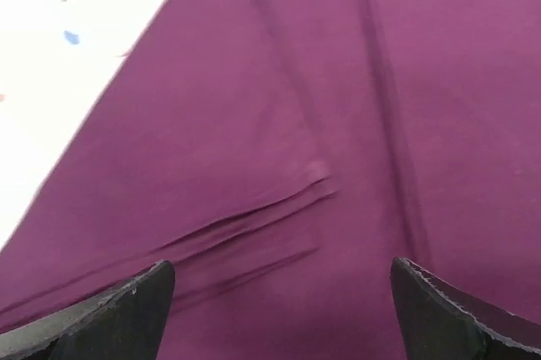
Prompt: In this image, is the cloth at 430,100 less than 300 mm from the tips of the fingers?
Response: Yes.

